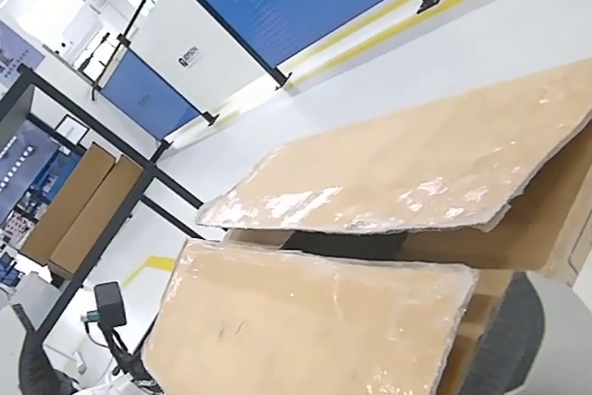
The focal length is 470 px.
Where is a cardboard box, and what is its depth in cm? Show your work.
Location: (96, 162)
Edges: (31, 258), (105, 149)
Span in pixels = sqrt((105 - 31)^2 + (258 - 149)^2) = 132 px
True span ≈ 28.1 cm
Depth = focal length * true span / span in pixels = 470 * 28.1 / 132 = 100.1 cm
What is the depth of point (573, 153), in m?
0.190
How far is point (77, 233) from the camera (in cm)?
100.4
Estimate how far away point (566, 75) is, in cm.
21.0
